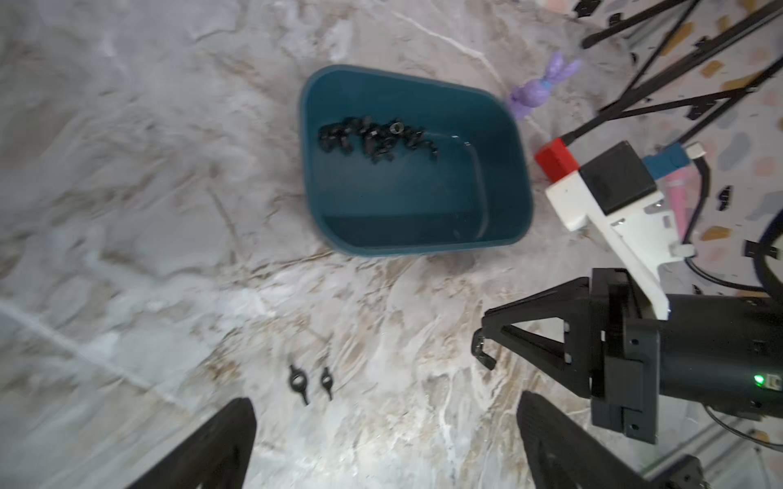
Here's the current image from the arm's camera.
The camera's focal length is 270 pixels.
Query: The red block at x=556, y=160 is to the right of the end effector, true?
Result: yep
Query: Relative to the TCP, is the teal storage box at x=411, y=204 off to the right?
Result: yep
Query: How far should the end effector advance along its axis to be level with the red block at x=556, y=160?
Result: 34.0 centimetres
Query: How much more forward travel do the fingers need to be level with the teal storage box at x=411, y=204?
Result: 24.4 centimetres
